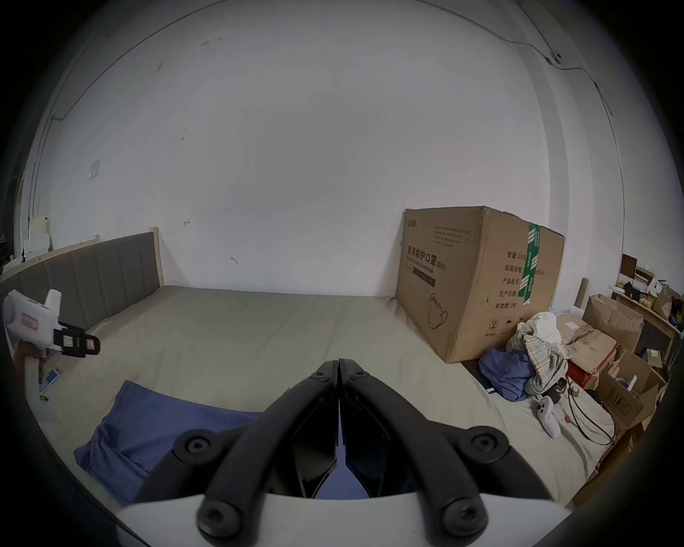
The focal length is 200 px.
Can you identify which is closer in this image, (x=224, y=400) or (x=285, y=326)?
(x=224, y=400)

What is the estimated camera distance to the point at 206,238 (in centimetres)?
98.4

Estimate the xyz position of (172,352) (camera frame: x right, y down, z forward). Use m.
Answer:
(-0.546, 0.252, 0.472)

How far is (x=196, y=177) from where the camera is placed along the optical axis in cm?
88.2

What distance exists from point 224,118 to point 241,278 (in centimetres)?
95.7

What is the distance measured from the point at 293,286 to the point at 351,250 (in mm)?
376

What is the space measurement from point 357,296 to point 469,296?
0.66m

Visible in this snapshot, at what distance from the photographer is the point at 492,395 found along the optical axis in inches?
15.63

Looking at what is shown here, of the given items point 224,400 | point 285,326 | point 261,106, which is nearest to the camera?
point 224,400

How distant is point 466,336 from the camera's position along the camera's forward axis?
54.0cm

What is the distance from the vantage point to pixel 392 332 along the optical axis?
753mm

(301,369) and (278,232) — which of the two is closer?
(301,369)

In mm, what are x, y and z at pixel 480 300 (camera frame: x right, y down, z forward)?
(409, 79, 506)

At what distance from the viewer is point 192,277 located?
103.3 centimetres

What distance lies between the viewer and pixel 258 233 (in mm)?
1007

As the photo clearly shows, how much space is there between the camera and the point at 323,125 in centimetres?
87.5

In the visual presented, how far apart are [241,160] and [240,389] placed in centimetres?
105.7

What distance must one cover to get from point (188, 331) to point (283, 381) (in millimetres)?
453

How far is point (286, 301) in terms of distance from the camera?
960 millimetres

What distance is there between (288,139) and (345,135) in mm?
297

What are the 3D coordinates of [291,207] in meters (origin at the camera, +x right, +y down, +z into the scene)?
(-0.258, -0.341, 0.986)

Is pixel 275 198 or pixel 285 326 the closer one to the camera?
pixel 285 326

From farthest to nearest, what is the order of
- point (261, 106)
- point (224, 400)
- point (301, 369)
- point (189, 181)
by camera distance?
point (189, 181) > point (261, 106) > point (301, 369) > point (224, 400)
